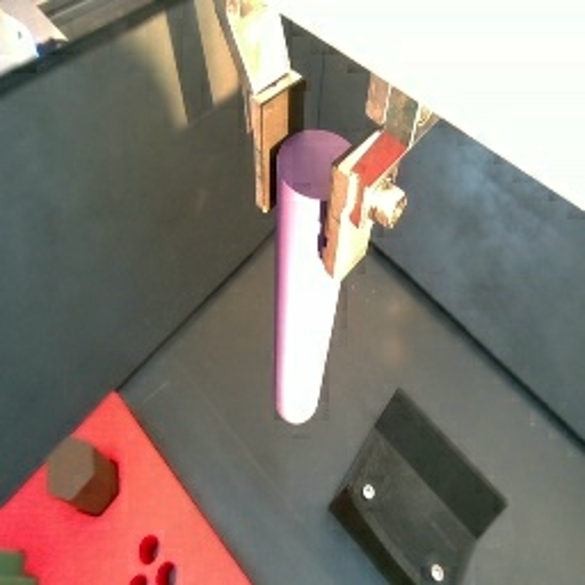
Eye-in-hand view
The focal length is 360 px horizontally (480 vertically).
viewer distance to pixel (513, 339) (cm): 39.9
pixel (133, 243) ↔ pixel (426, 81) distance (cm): 33.2
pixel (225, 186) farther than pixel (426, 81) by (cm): 33.6
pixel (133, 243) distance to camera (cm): 35.1
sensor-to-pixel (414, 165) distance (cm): 42.8
